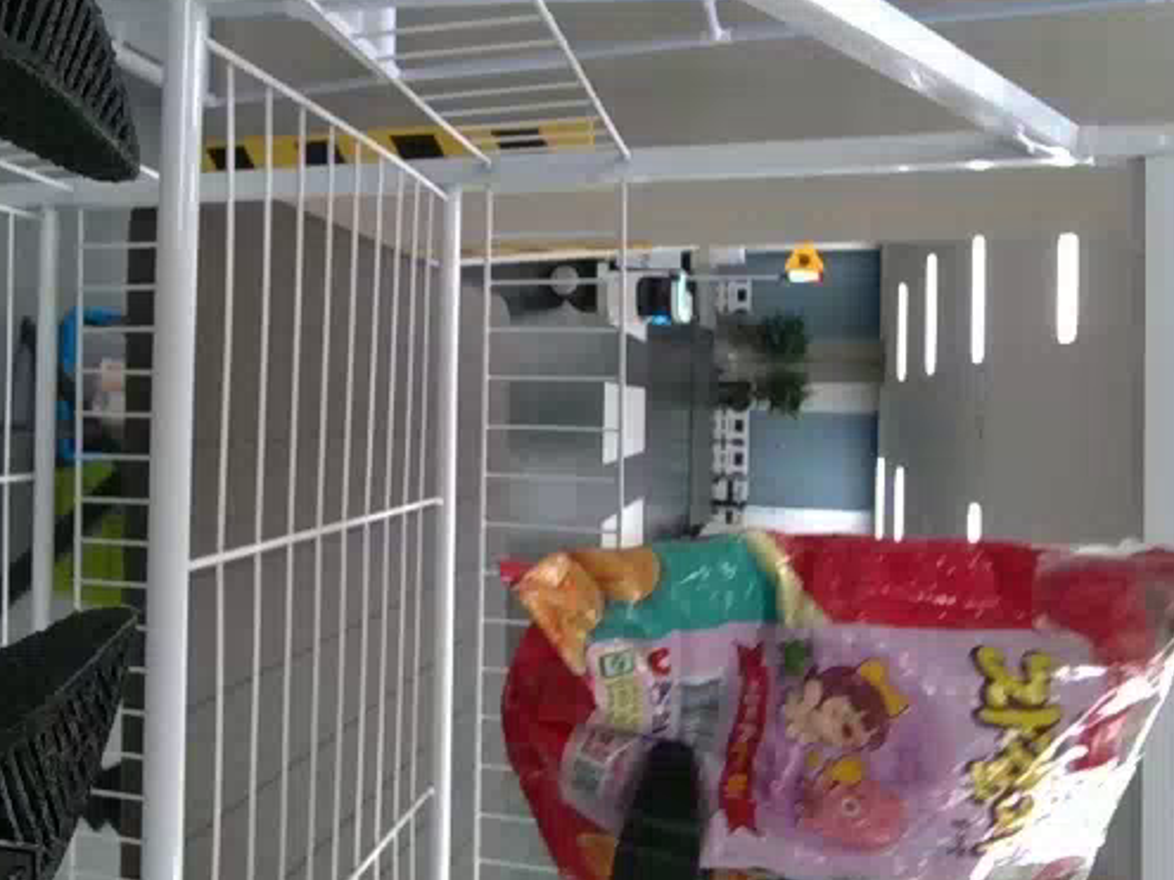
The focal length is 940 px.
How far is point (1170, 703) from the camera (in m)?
0.42
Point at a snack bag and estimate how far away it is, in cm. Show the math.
Position in the image: (855, 724)
Edge pixels: (504, 732), (1140, 755)
Span in pixels = sqrt((1140 - 504)^2 + (755 - 732)^2) = 636 px
Physical span: about 21.5 cm
Depth = focal length * physical span / span in pixels = 940 * 21.5 / 636 = 31.8 cm
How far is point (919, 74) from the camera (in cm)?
33.7
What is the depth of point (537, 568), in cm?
31.3
